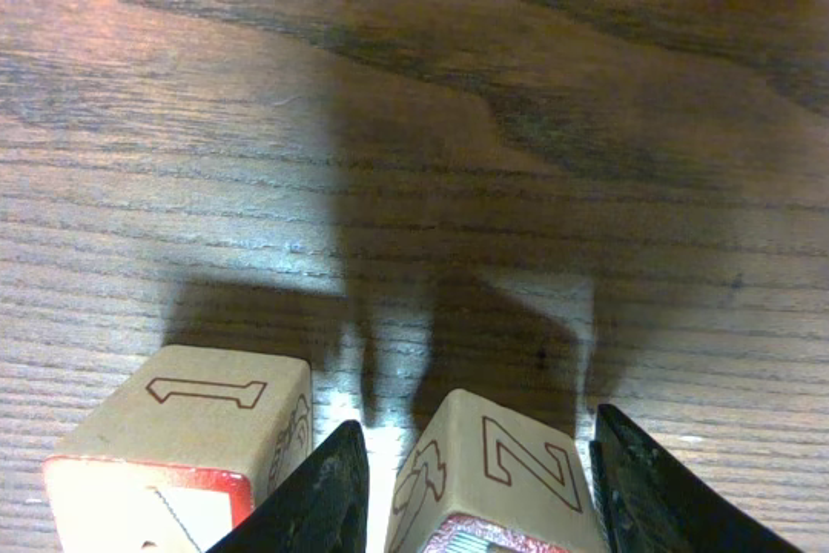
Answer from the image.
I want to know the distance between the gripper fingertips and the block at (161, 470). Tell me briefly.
roughly 50mm

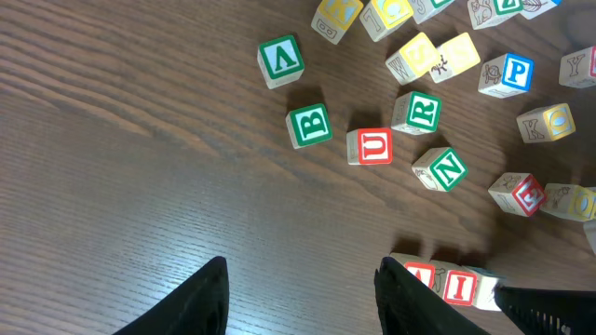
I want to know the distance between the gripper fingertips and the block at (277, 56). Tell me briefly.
roughly 192mm

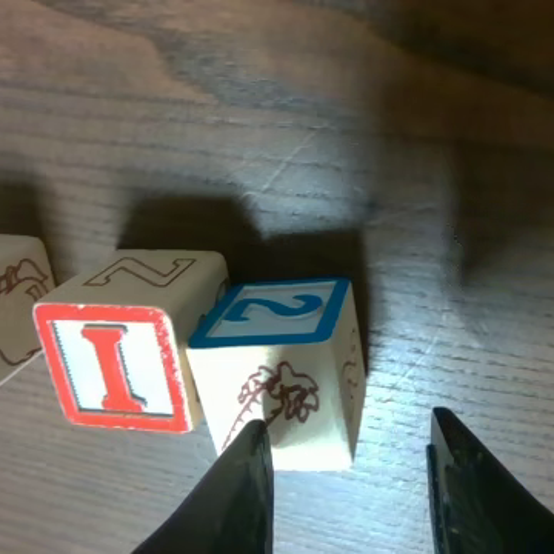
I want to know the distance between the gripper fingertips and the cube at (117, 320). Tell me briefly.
roughly 49mm

